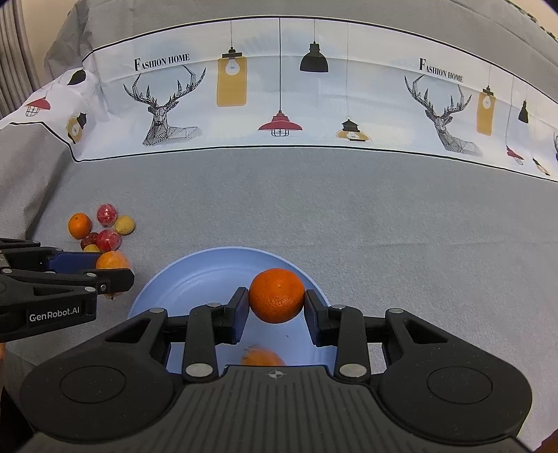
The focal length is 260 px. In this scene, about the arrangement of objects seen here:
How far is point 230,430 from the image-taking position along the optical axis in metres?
0.039

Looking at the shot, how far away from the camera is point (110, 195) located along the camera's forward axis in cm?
35.9

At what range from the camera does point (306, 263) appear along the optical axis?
28.2 cm

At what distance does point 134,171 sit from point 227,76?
0.856 feet

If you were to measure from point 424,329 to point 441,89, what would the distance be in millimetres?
594

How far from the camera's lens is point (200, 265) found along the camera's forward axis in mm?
263

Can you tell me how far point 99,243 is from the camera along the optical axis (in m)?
0.279

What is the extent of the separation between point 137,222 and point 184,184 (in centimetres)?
8.9

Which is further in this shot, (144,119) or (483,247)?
(144,119)

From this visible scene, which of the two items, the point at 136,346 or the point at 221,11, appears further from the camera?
the point at 221,11

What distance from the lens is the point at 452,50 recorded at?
0.371 meters

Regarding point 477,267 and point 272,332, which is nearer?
point 272,332

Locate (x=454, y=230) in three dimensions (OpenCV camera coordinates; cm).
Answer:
(25.1, -0.5, 30.6)

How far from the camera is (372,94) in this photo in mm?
457

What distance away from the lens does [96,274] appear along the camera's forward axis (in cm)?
14.6

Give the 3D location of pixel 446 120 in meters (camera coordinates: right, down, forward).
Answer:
(0.387, -0.257, 0.462)

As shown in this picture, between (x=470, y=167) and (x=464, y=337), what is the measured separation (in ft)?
1.180
